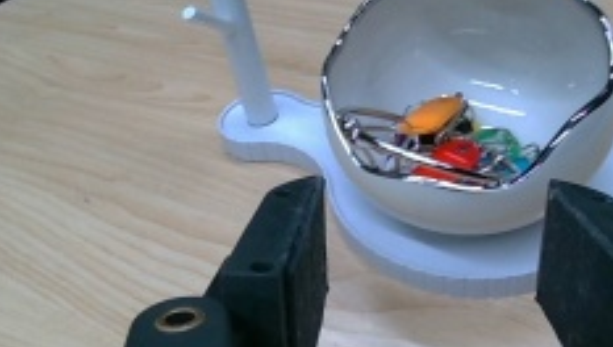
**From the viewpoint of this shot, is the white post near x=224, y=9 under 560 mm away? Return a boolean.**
true

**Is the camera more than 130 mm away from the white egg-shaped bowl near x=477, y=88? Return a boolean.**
true

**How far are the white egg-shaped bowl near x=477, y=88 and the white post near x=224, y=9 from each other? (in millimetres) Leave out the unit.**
145

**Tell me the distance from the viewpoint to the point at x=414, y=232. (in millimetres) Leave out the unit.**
284

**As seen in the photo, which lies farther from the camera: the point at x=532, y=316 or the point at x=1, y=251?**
point at x=1, y=251

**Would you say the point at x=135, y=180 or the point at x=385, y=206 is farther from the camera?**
point at x=135, y=180

